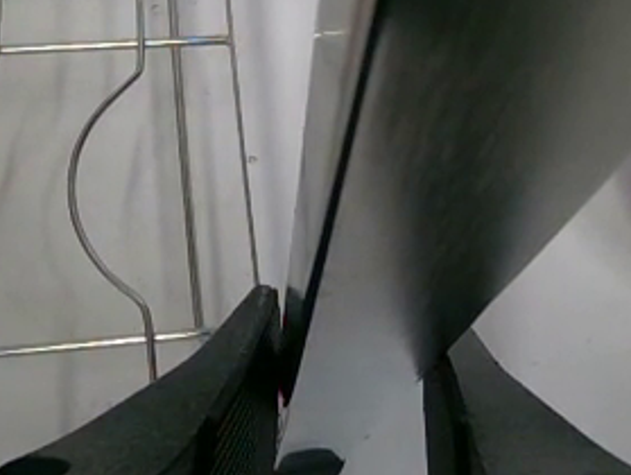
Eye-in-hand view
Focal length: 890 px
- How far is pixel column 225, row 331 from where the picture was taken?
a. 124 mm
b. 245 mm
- a
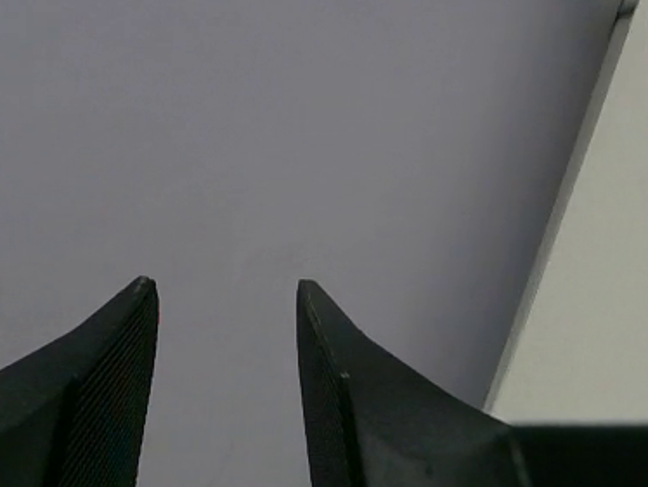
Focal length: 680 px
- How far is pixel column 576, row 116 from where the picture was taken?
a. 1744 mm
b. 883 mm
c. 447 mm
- c
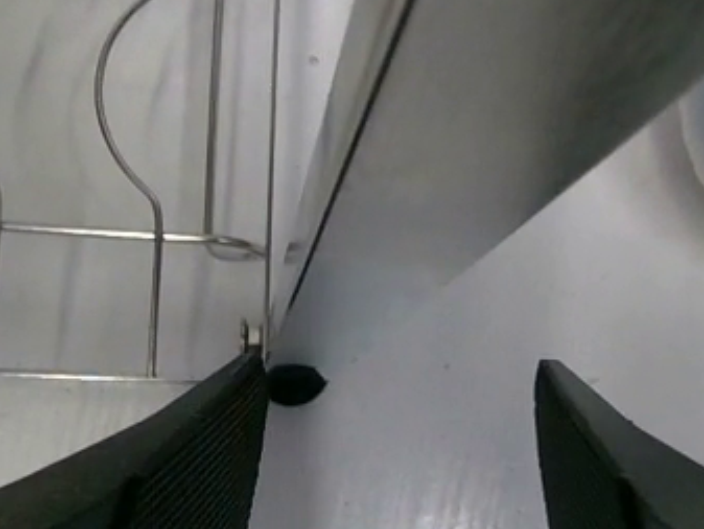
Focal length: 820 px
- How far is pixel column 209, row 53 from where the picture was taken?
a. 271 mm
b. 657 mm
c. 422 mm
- a
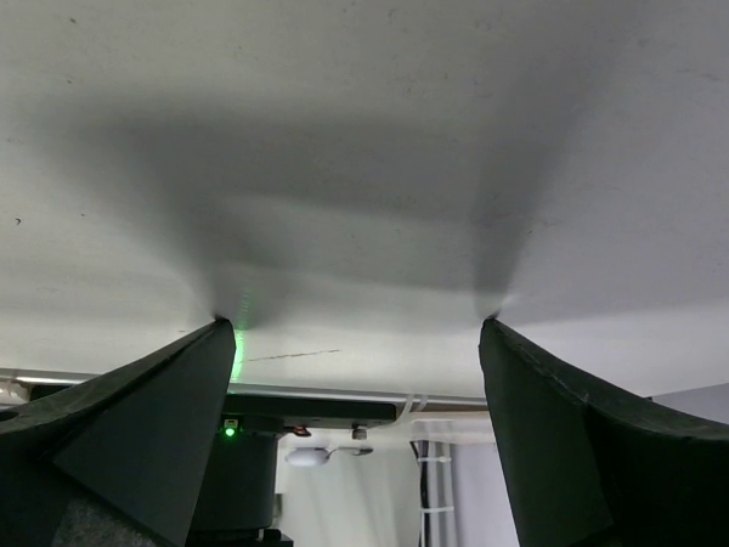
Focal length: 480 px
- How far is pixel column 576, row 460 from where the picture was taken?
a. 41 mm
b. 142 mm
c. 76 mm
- c
